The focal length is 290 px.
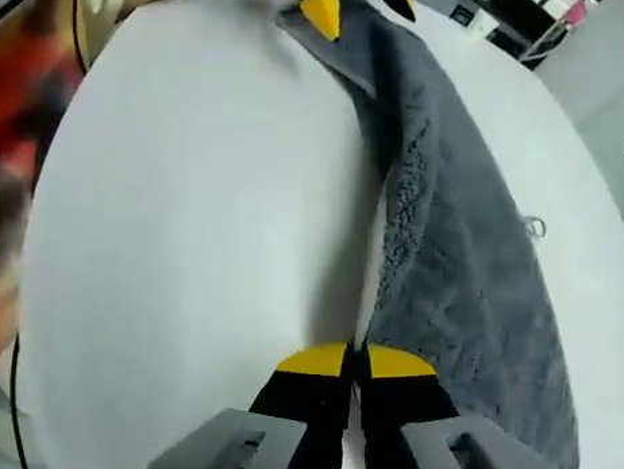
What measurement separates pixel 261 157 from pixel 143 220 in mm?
84

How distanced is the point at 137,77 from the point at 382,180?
8.50 inches

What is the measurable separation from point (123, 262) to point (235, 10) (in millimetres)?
301

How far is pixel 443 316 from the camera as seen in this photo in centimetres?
16.2

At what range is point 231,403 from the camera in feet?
0.380

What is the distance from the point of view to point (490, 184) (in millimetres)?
242

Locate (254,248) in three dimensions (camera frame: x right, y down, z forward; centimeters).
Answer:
(-3.1, 0.7, 15.3)

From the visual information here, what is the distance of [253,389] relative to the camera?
122 millimetres

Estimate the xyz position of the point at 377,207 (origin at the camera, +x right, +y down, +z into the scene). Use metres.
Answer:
(0.043, -0.018, 0.184)

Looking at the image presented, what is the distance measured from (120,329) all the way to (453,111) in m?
0.358

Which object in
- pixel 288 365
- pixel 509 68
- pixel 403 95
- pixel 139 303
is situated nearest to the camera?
pixel 288 365

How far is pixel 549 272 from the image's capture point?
0.747 feet

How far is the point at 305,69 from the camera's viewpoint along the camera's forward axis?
0.230 metres

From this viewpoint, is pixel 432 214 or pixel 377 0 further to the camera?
pixel 377 0

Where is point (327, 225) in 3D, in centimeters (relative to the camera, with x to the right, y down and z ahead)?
(0.9, -0.6, 17.1)

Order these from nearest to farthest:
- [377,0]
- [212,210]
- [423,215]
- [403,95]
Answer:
[212,210]
[423,215]
[403,95]
[377,0]

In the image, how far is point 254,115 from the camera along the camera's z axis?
19.0cm

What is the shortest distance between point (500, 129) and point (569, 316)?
270 mm

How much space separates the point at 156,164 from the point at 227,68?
0.110 meters

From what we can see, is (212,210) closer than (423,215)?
Yes

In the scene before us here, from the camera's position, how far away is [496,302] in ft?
0.596

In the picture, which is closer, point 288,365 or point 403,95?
point 288,365

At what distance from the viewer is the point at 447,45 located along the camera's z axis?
1.335 ft
